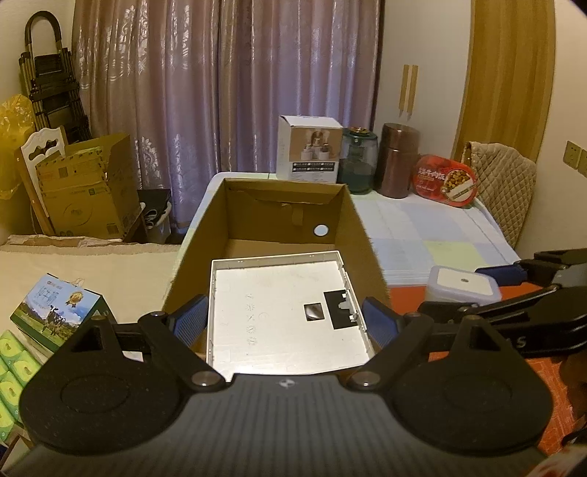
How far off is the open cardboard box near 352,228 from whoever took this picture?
approximately 397 millimeters

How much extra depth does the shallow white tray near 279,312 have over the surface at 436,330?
approximately 71 millimeters

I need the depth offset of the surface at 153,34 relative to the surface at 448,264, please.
approximately 609 millimeters

